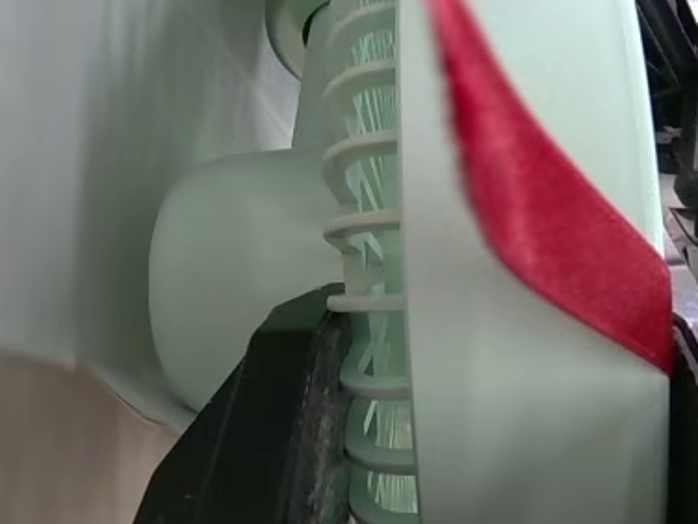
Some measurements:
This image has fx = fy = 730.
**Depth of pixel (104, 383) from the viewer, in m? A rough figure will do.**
Approx. 0.12 meters

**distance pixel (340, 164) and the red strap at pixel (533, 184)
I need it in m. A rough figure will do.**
Approx. 0.02 meters

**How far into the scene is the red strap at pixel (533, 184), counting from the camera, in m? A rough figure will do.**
Approx. 0.07 meters

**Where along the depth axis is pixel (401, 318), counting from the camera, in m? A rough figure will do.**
Approx. 0.07 meters

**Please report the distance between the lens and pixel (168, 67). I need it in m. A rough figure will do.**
Approx. 0.15 meters

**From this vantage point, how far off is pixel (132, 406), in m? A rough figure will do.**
Approx. 0.13 meters

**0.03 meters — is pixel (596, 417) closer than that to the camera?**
No

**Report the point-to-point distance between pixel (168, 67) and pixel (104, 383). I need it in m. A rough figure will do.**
Approx. 0.06 meters

